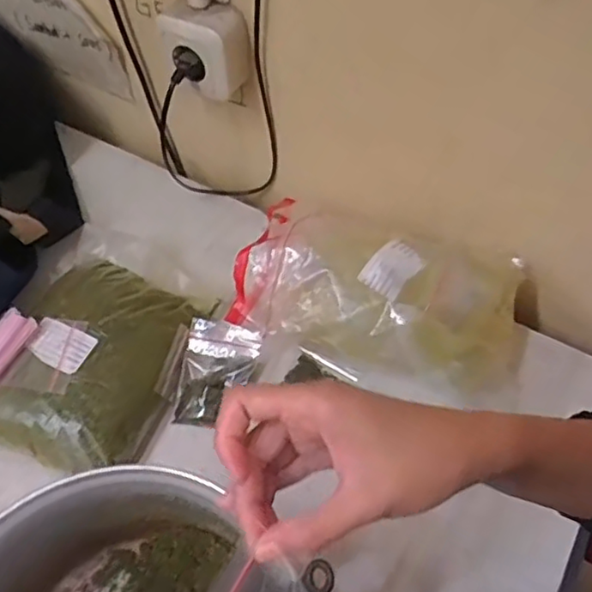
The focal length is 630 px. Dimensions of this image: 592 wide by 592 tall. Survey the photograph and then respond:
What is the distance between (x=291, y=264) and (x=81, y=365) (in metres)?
0.207

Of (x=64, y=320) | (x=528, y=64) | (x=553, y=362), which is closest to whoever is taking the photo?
(x=528, y=64)

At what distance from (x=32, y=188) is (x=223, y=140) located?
221 mm

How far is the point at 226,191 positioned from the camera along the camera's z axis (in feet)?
2.596

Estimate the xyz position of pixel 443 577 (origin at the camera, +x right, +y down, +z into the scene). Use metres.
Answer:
(0.117, 0.224, 0.502)

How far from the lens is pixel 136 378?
0.569 metres

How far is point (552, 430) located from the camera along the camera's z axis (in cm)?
32.9

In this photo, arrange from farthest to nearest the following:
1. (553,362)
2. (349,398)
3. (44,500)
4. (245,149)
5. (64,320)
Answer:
(245,149), (553,362), (64,320), (44,500), (349,398)

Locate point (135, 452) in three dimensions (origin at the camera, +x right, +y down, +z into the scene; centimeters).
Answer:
(-14.0, 13.7, 55.2)

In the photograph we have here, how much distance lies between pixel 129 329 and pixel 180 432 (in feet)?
0.354

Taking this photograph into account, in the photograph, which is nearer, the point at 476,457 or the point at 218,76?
the point at 476,457

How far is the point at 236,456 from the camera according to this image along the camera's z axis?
0.283 meters

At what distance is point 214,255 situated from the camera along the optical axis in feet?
2.328

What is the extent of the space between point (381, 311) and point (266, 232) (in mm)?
135

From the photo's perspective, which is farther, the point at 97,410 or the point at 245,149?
the point at 245,149

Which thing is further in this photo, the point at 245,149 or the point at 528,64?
the point at 245,149

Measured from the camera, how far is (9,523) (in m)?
0.414

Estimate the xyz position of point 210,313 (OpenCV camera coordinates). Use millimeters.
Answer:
(-88, 18, 650)

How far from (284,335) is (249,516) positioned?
13.16 inches

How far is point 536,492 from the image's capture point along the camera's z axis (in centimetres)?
34.0

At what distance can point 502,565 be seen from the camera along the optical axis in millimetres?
505

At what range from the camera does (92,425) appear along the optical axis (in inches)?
20.98

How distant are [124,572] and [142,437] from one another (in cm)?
11.1
